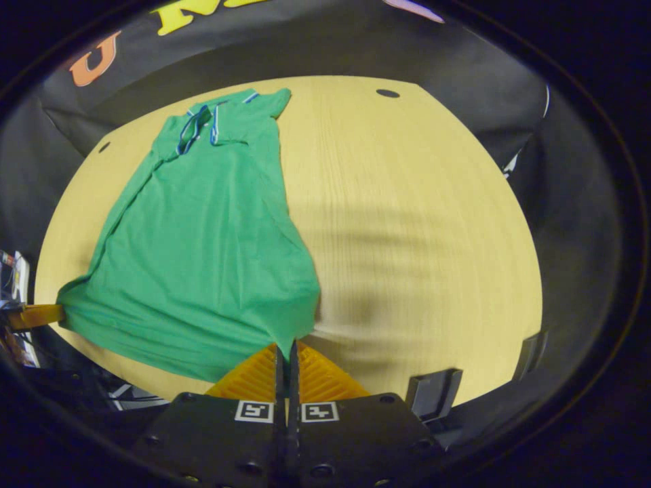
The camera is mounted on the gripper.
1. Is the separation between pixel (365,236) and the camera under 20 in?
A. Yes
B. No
A.
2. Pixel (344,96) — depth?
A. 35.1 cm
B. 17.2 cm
A.
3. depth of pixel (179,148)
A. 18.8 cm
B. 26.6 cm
B.
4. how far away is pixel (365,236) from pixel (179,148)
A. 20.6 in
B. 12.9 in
B.
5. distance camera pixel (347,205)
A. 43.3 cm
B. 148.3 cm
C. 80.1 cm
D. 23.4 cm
D.
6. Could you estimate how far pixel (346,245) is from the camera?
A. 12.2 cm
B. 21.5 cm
B.
